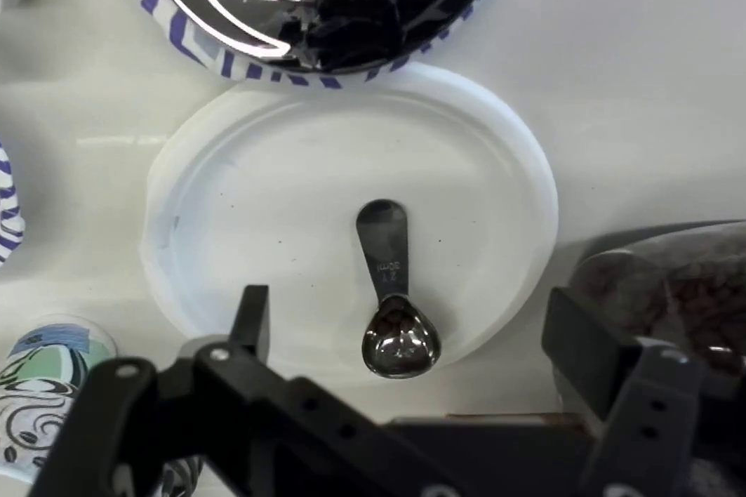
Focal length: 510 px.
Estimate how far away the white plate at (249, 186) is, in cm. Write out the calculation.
Actual span ≈ 22.6 cm
Opposite edges: (141, 256), (558, 210)
Span in pixels = √((558 - 141)² + (256 - 210)²) = 420 px
Depth = focal length × actual span / span in pixels = 510 × 22.6 / 420 = 27.4 cm
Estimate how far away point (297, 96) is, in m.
0.240
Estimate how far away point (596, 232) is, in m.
0.293
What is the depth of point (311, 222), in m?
0.290
